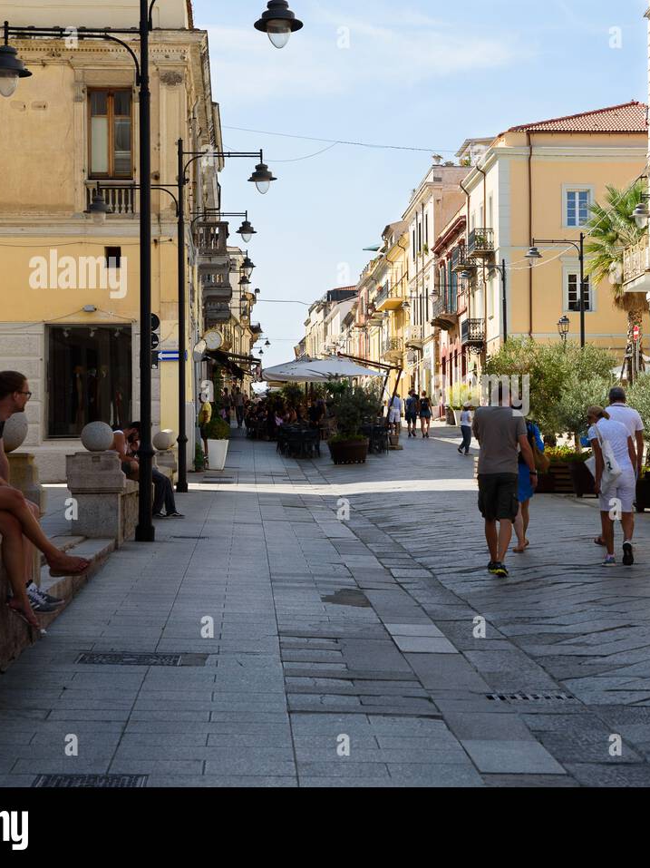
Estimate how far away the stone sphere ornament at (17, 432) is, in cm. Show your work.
Endpoints: (15, 413), (15, 450)
Real size: about 29.1 cm
Size in the image = 450 - 413 = 37 px
Focal length: about 1320 px
Distance = focal length * real size / size in the image = 1320 * 29.1 / 37 = 1038.2 cm
